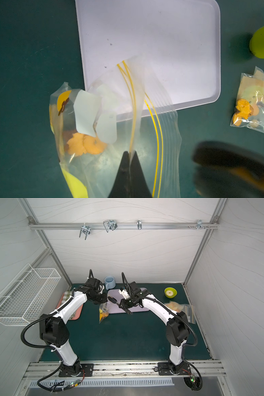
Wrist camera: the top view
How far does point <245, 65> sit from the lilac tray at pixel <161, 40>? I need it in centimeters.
34.8 centimeters
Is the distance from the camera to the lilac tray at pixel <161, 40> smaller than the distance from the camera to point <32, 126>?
no
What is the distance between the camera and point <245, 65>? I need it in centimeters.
40.1 centimeters
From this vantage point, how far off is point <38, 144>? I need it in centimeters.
20.2 centimeters
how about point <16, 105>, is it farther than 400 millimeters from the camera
no
